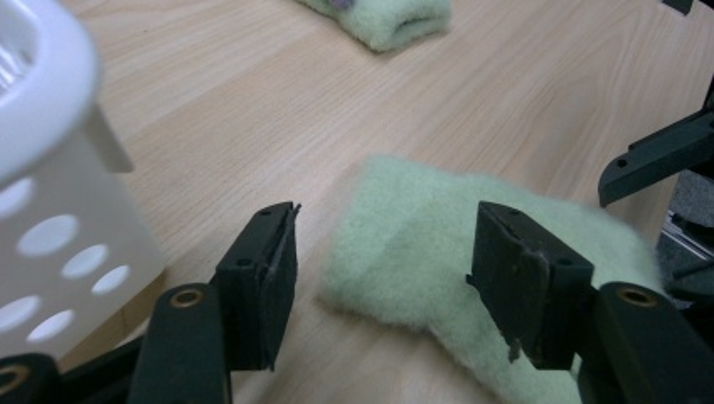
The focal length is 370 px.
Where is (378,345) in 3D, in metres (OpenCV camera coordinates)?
(0.007, 0.047, 0.119)

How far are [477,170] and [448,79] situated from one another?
5.6 centimetres

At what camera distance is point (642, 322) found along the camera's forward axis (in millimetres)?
56

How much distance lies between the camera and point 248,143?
14.7cm

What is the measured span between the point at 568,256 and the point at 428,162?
98 millimetres

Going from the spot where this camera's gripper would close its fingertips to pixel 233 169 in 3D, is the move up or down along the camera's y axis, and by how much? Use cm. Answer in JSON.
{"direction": "up", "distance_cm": 2.0}

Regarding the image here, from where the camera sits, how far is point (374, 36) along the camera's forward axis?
7.20 inches

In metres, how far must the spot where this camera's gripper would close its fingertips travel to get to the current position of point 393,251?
0.009

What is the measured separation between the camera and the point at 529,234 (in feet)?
0.25

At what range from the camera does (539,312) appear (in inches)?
2.64

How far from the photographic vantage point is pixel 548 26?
0.23m

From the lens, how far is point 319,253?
0.427 ft

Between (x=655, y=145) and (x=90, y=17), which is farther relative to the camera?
(x=90, y=17)

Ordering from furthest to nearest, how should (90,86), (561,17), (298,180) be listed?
(561,17) → (298,180) → (90,86)

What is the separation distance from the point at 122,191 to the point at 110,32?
12.7cm

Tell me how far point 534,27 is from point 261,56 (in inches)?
6.74

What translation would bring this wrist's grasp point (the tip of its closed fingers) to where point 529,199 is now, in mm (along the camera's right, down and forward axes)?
(49, -8, 11)

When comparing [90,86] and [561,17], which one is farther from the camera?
[561,17]

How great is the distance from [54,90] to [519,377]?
0.401 ft

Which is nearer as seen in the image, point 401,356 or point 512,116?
point 401,356

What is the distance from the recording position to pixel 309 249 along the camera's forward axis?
13.0 cm

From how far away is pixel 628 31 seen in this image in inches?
9.71

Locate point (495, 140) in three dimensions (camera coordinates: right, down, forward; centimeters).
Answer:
(6.6, -3.0, 17.5)

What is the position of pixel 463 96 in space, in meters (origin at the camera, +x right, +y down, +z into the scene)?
(0.054, -0.054, 0.186)

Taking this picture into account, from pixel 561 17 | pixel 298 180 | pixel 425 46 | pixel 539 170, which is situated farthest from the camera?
pixel 561 17

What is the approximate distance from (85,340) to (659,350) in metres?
0.13

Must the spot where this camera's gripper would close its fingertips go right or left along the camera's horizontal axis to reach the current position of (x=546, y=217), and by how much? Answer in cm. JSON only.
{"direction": "right", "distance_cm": 5.2}
